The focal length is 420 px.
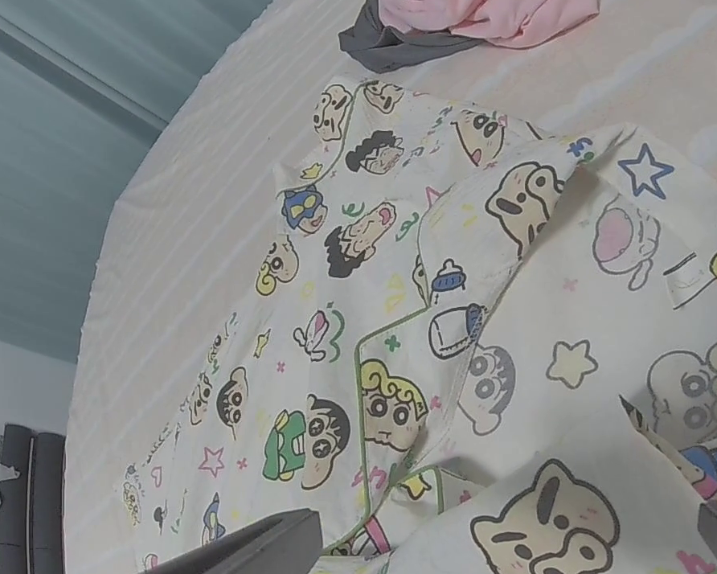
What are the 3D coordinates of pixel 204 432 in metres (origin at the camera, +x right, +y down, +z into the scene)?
(-0.141, 0.124, 0.366)

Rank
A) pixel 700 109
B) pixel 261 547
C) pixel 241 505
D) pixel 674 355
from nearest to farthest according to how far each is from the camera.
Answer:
pixel 261 547, pixel 674 355, pixel 700 109, pixel 241 505

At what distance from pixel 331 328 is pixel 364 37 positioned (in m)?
0.306

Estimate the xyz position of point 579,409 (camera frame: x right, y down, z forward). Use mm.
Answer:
(90, 52, 153)

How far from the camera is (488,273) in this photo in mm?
199

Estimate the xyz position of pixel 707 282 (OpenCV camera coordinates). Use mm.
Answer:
(136, -3, 126)

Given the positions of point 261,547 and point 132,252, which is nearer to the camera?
point 261,547

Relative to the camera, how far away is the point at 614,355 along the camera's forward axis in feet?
0.491

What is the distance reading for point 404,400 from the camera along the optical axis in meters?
0.212

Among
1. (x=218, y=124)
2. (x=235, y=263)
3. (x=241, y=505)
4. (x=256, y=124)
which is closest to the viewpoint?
(x=241, y=505)

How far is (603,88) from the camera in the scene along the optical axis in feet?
0.656

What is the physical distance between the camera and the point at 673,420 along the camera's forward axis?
12.0 centimetres

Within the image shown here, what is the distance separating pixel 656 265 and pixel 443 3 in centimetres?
26.6

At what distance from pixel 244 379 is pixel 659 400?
0.975 ft

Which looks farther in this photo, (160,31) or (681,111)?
(160,31)

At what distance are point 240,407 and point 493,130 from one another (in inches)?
10.70

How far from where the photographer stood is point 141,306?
680mm

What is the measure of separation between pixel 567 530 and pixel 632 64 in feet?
0.805

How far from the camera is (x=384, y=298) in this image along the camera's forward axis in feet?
0.857

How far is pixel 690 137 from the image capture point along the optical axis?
0.497ft

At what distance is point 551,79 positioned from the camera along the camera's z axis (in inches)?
9.12

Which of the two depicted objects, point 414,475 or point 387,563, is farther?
point 414,475

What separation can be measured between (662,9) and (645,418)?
0.831 ft
